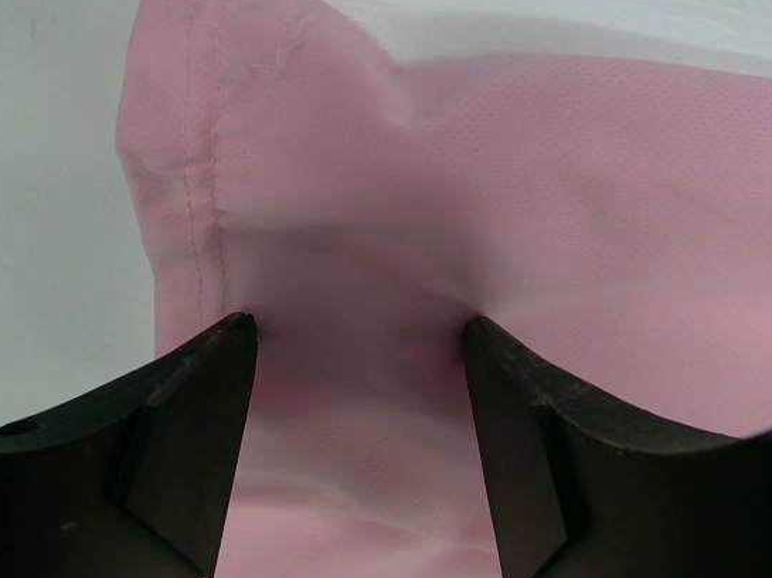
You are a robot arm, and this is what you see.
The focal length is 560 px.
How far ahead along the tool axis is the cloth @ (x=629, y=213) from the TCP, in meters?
0.014m

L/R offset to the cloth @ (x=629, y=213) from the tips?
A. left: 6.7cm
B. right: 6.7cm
B

